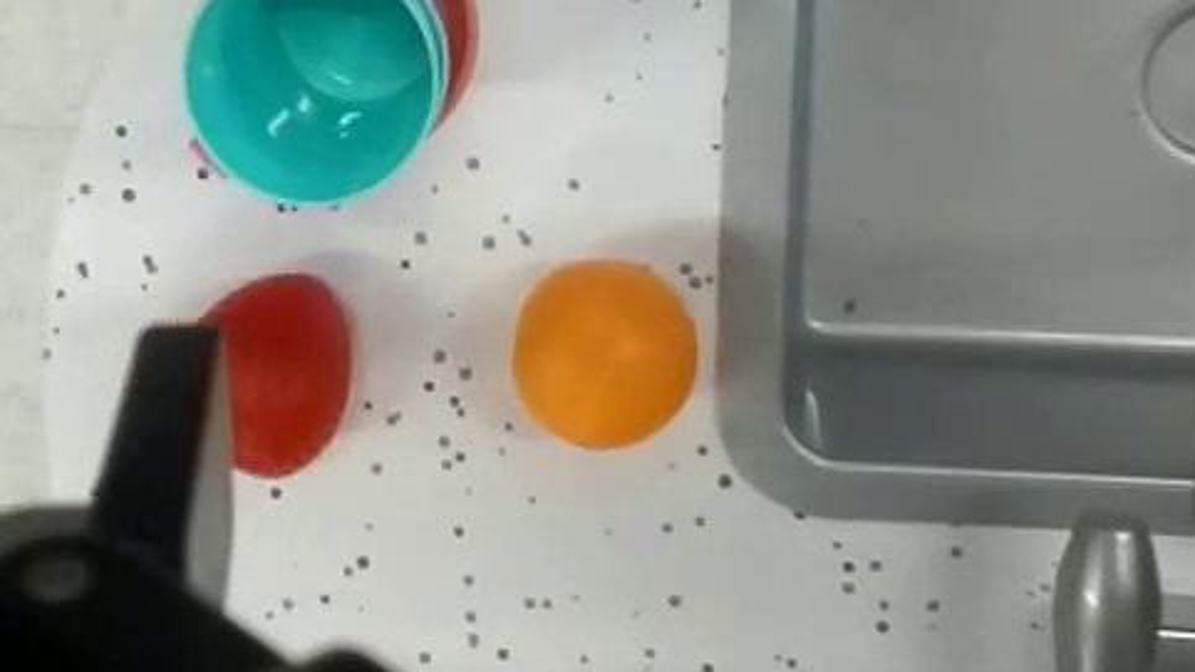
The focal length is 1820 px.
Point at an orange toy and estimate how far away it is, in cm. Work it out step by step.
Location: (606, 355)
Edge pixels: (603, 259), (603, 450)
Size in pixels = 450 - 259 = 191 px
True size ≈ 4.2 cm
Depth = focal length · true size / size in pixels = 1820 · 4.2 / 191 = 40.0 cm
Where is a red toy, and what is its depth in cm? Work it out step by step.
Location: (293, 378)
Edge pixels: (270, 275), (307, 465)
Size in pixels = √((307 - 270)² + (465 - 275)²) = 194 px
True size ≈ 4.5 cm
Depth = focal length · true size / size in pixels = 1820 · 4.5 / 194 = 42.2 cm
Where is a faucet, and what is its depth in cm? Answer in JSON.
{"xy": [1106, 648], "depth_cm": 36.9}
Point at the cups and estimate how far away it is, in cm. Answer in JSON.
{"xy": [311, 73], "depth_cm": 35.0}
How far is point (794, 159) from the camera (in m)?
0.416
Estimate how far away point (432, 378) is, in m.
0.437
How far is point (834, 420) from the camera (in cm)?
44.5
